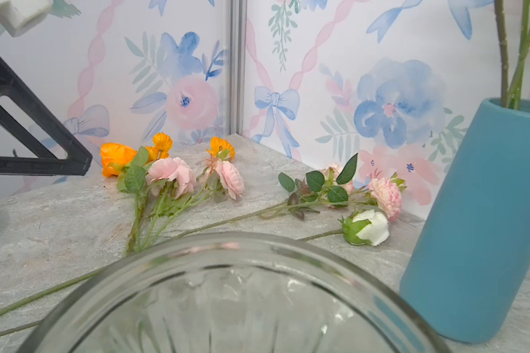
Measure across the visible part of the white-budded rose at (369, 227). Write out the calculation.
True span: about 6.1 cm
Endpoints: (344, 232), (388, 225)
Span in the image = sqrt((388 - 344)^2 + (232 - 225)^2) = 45 px
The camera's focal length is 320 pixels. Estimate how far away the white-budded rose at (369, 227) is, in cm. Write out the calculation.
Depth = focal length * true span / span in the image = 320 * 6.1 / 45 = 43.4 cm
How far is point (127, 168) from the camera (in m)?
0.568
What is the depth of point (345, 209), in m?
0.534
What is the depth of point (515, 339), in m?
0.336
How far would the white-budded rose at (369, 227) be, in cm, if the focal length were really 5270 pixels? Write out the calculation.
Depth = focal length * true span / span in the image = 5270 * 6.1 / 45 = 714.4 cm
